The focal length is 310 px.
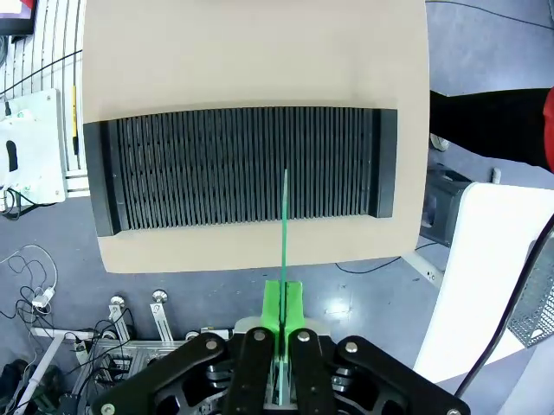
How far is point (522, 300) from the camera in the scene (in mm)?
675

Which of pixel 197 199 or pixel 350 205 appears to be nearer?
pixel 197 199

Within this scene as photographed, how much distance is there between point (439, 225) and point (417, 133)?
2.716 feet

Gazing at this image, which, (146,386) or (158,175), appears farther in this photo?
(158,175)

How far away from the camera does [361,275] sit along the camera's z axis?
1.631 m

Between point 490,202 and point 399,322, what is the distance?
143.7cm

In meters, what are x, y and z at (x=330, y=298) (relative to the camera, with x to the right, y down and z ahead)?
(0.296, 0.454, 1.643)

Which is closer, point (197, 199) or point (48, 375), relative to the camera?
point (197, 199)

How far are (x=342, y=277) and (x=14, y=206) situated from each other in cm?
149.1

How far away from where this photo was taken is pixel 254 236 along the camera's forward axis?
0.518 meters

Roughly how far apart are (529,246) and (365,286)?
42.28 inches

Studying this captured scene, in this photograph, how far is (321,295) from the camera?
64.10 inches

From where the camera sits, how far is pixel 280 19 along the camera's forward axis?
419 mm

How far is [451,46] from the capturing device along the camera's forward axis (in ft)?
4.231

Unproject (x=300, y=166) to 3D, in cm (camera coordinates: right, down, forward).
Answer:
(3.8, -7.7, 47.5)

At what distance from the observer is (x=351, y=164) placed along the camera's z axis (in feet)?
1.589

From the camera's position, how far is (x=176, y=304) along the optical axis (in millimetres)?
1530
